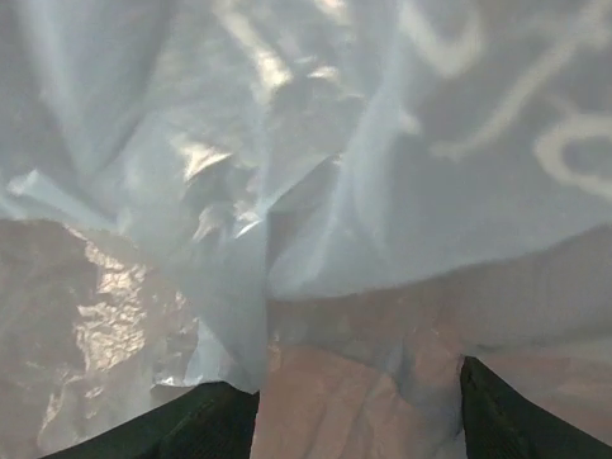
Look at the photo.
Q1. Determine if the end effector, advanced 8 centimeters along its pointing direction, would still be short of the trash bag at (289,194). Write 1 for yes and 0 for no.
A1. 0

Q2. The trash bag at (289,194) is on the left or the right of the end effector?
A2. left

